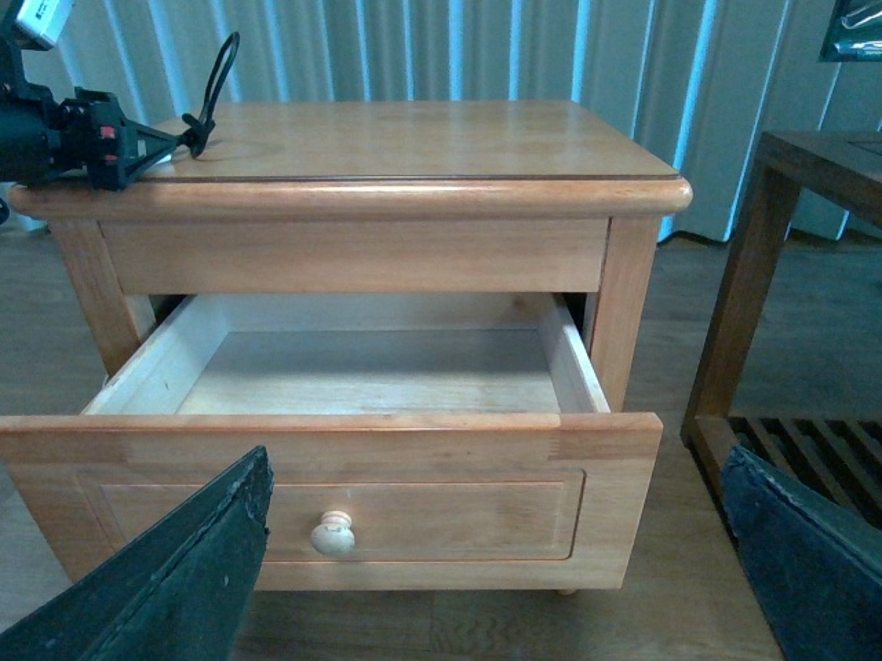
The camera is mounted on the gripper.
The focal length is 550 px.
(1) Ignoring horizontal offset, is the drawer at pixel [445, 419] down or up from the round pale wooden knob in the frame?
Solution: Up
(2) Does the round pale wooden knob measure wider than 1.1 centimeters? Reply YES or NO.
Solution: YES
